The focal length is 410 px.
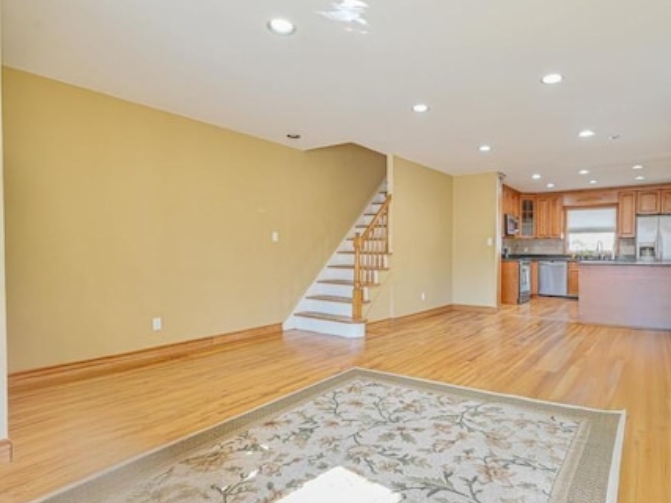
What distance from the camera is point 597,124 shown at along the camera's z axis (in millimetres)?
4016

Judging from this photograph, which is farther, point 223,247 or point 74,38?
point 223,247

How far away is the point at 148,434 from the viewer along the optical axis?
247cm

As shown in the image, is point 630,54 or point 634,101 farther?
point 634,101

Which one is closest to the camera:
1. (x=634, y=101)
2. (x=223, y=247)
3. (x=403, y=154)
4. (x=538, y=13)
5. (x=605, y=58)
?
(x=538, y=13)

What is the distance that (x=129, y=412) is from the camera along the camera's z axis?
2.83 meters

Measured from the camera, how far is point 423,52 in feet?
9.06

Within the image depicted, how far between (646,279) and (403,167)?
369 cm

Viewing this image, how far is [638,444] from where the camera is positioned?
6.61ft

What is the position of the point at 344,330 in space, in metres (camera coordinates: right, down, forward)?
(0.15, 0.98, 5.06)

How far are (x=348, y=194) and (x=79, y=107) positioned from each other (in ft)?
12.0

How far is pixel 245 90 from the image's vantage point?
3.59 m

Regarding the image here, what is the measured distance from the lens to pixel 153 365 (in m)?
3.98

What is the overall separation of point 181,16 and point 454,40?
165cm

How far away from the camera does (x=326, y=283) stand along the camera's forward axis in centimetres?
587

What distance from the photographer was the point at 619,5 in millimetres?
2094

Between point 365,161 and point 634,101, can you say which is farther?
point 365,161

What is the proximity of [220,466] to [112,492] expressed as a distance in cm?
44

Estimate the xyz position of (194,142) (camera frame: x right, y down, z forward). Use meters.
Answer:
(-1.42, -1.13, 4.49)

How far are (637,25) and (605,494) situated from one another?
2.57 meters

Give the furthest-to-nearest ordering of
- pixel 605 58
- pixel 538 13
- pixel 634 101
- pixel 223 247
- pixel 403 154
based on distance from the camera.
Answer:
1. pixel 403 154
2. pixel 223 247
3. pixel 634 101
4. pixel 605 58
5. pixel 538 13

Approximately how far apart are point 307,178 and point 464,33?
349 centimetres

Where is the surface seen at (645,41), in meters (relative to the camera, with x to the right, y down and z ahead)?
(1.99, -1.35, 2.42)
